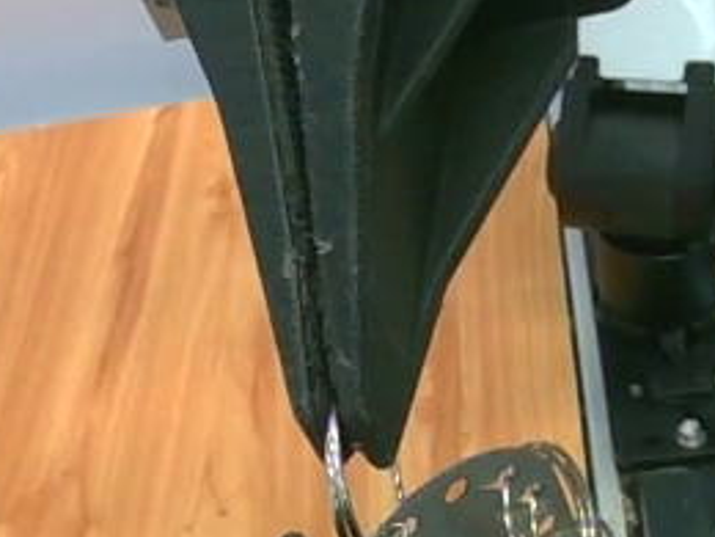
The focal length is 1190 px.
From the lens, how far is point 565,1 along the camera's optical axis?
176mm

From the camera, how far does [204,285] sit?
0.695 metres

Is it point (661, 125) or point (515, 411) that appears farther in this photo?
point (515, 411)

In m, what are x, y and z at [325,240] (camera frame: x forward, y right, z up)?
(0.133, -0.004, 0.003)

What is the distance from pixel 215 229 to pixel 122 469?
0.593ft

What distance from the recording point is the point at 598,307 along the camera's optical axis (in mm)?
595

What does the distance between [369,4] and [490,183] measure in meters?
0.037

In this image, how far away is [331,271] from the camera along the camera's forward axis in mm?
132

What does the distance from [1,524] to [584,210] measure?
330mm

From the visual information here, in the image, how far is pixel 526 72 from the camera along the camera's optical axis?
0.173 m

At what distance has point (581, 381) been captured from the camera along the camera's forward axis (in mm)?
590

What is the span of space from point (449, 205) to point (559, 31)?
0.037 m

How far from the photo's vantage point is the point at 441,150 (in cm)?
16.1

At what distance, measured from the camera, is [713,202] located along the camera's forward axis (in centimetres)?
50.2

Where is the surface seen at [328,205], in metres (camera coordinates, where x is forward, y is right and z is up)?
(0.133, -0.003, 0.007)

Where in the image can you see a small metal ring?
(356, 508)

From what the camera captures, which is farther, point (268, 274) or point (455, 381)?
point (455, 381)

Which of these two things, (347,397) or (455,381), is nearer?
(347,397)
